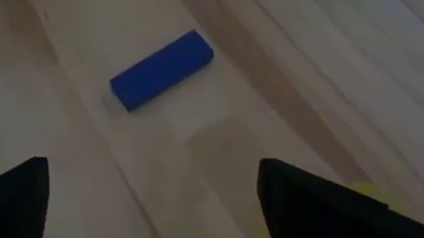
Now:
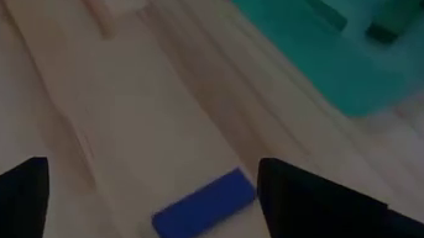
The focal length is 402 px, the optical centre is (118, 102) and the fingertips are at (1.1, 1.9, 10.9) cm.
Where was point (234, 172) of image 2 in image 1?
[190, 33]
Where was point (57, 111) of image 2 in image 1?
out of view
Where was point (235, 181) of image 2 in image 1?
[191, 43]
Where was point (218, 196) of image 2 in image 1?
[174, 57]
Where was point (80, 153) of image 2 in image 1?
[43, 32]
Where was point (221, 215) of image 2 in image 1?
[176, 74]
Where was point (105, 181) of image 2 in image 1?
[66, 55]
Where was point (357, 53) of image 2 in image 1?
out of view
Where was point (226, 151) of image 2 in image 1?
[184, 16]
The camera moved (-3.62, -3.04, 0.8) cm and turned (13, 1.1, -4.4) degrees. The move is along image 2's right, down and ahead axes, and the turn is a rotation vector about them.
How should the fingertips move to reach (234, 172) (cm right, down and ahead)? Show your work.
Same point in image 1: (190, 33)
Lens distortion: small
Without the rotation = (190, 33) rotated by (-13, -1.1, 4.4) degrees = (183, 130)
Disparity in x = 183 - 234 = -51 px
Pixels from centre = 183 - 118 = 65 px
Depth = (focal length * move right - pixels from centre * move ahead) / disparity = (402 * (-3.62) - 65 * 0.8) / (-51) = (-1455.24 - 52) / (-51) = -1507.24 / (-51) = 29.6 cm
Right of the camera = (x - centre x) * depth / focal length = (234 - 118) * 29.6 / 402 = 8.5 cm
Down from the camera = (y - centre y) * depth / focal length = (172 - 102) * 29.6 / 402 = 5.2 cm
From the fingertips = (right, down, depth) - fingertips = (8.5, 5.2, 29.6) - (1.1, 1.9, 10.9) = (7.4, 3.3, 18.7) cm
Between the fingers? no
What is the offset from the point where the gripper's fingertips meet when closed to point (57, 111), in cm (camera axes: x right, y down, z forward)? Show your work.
Same point in image 1: out of view, so can't triangulate
Depth: about 34.7 cm
Right of the camera = (x - centre x) * depth / focal length = (57 - 118) * 34.7 / 402 = -5.3 cm
Down from the camera = (y - centre y) * depth / focal length = (111 - 102) * 34.7 / 402 = 0.8 cm
From the fingertips = (right, down, depth) - fingertips = (-5.3, 0.8, 34.7) - (1.1, 1.9, 10.9) = (-6.4, -1.1, 23.8) cm
Between the fingers? no
